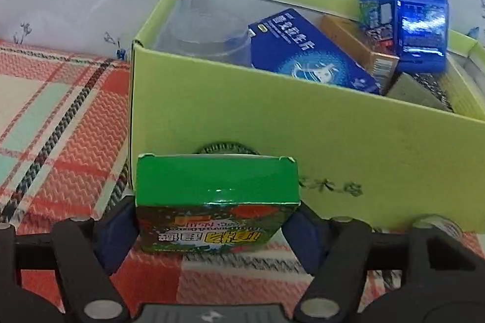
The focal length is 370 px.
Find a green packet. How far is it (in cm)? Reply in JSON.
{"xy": [197, 201], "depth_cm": 11.1}
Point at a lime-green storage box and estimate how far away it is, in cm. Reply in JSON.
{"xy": [381, 161], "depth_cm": 16.2}
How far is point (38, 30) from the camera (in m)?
0.31
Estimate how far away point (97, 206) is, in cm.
18.0
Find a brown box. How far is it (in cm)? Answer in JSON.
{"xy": [372, 56], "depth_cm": 21.0}
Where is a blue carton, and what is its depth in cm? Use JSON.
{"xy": [288, 46], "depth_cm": 21.6}
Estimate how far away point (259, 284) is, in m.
0.16
